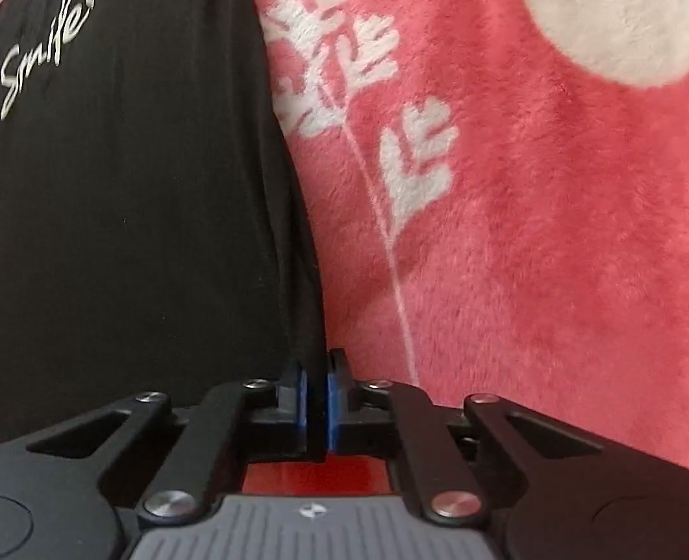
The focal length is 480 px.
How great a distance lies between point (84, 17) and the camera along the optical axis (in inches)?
12.11

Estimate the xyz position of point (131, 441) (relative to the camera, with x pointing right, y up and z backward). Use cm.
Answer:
(-3.4, -2.7, -7.1)

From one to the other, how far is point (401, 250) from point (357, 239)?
0.018 meters

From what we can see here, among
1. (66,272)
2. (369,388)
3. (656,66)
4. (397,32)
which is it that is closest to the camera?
(369,388)

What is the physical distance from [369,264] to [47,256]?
226mm

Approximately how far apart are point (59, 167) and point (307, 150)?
199 millimetres

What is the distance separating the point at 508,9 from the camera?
0.168 meters

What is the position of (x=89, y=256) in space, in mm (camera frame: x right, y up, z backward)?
(-146, 13, -253)

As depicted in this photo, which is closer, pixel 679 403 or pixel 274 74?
pixel 679 403

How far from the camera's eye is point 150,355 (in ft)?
0.682

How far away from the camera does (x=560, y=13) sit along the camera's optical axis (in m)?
0.159

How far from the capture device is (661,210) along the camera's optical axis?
5.26 inches

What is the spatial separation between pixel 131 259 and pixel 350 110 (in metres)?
0.135

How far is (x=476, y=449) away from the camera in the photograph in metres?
0.084

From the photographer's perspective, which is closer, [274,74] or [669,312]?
[669,312]

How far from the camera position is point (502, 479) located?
0.073 meters

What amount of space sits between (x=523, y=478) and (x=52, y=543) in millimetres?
65

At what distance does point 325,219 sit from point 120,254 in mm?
123

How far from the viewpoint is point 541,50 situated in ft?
0.526

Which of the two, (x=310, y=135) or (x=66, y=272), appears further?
(x=66, y=272)

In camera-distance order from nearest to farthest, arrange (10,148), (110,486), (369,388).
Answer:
(110,486), (369,388), (10,148)

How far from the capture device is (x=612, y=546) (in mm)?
48

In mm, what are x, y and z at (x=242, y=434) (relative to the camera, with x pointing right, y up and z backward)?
(-18, -29, -85)
